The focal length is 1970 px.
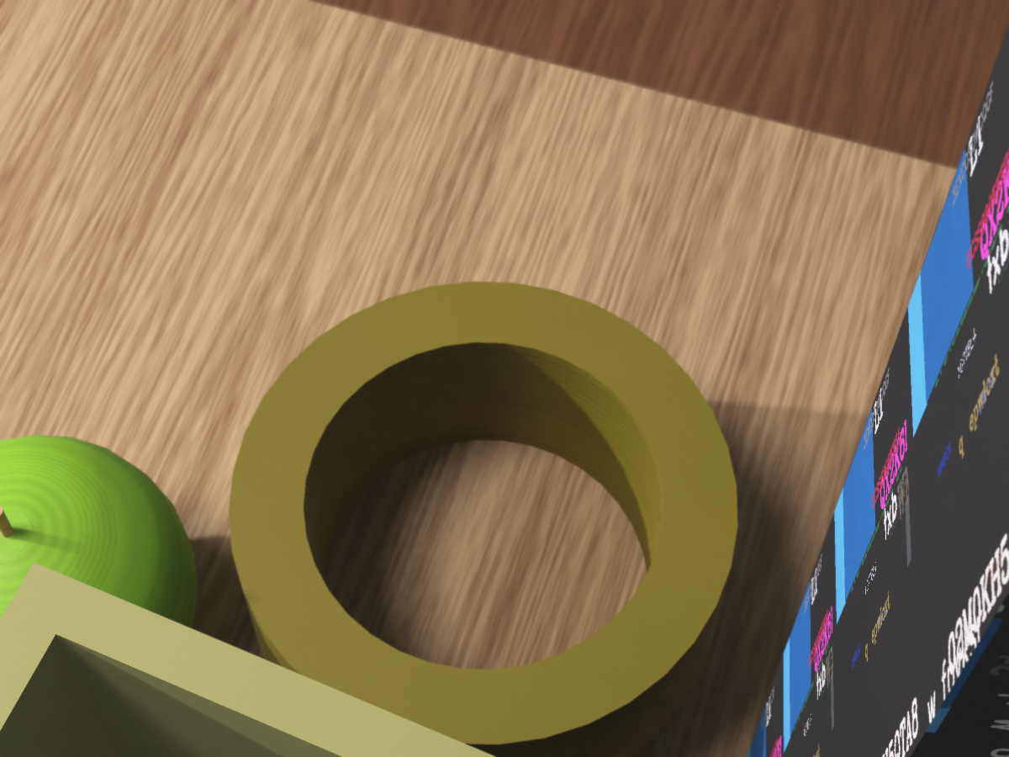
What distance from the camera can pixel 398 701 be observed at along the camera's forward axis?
0.395m

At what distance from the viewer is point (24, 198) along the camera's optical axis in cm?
50.9

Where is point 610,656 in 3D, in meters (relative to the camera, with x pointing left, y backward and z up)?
(-0.022, -0.399, -0.056)

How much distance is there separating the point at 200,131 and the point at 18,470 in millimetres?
143

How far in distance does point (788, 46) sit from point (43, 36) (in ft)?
3.767

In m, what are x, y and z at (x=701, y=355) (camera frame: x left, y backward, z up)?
(-0.049, -0.488, 0.006)

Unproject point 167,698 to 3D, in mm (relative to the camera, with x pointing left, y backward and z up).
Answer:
(47, -276, -45)

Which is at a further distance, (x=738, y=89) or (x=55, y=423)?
(x=738, y=89)

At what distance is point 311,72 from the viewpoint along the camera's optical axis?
0.529m

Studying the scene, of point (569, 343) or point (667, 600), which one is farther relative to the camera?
point (569, 343)

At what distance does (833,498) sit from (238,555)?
14.7 centimetres

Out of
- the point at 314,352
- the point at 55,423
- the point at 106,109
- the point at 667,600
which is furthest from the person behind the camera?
the point at 106,109

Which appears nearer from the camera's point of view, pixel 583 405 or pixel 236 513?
pixel 236 513

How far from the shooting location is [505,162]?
515 millimetres

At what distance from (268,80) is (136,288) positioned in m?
0.072

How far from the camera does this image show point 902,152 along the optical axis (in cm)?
156.1

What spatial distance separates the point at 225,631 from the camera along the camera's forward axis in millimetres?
453

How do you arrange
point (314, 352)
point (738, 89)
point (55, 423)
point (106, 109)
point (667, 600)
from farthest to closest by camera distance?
point (738, 89) > point (106, 109) > point (55, 423) > point (314, 352) > point (667, 600)

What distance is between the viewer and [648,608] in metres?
0.404

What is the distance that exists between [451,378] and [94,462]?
0.272 ft

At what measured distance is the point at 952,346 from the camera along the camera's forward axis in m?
0.232

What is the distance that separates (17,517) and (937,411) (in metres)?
0.221

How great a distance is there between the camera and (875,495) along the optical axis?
0.924 ft
